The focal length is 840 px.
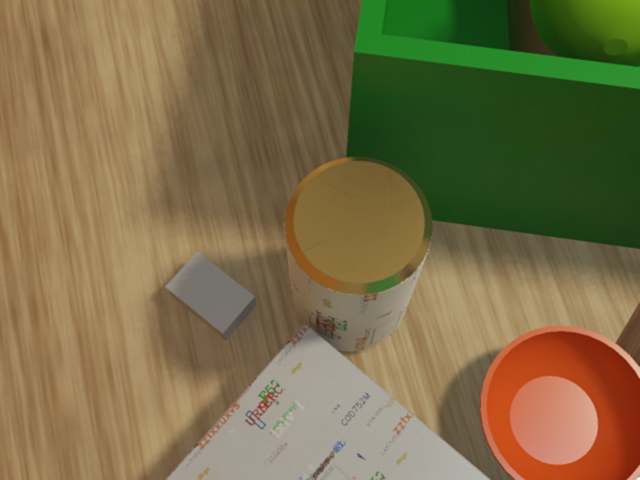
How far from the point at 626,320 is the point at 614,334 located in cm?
1.1

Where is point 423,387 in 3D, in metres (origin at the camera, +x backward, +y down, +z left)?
(-0.469, 0.082, -0.058)

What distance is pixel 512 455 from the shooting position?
17.56 inches

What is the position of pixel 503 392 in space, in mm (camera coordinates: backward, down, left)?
(-459, 83, -100)

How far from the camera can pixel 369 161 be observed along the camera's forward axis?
38.2cm

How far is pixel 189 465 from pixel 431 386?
0.469 feet

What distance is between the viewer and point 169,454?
0.456 metres

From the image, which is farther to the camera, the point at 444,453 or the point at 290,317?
the point at 290,317

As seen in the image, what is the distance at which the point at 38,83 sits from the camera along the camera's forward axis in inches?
21.03

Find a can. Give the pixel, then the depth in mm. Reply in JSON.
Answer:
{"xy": [355, 249], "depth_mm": 367}

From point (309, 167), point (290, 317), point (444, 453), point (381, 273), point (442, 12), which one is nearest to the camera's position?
point (381, 273)

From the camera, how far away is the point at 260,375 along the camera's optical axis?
0.420 metres

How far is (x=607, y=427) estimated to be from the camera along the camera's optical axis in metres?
0.455

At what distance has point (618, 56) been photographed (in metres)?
0.405

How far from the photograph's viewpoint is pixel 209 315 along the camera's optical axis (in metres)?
0.464

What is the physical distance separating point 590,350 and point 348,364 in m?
0.136

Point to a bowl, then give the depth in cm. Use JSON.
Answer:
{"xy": [563, 407], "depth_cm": 46.1}

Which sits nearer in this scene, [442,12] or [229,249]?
[229,249]

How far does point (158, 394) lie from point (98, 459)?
0.046 m
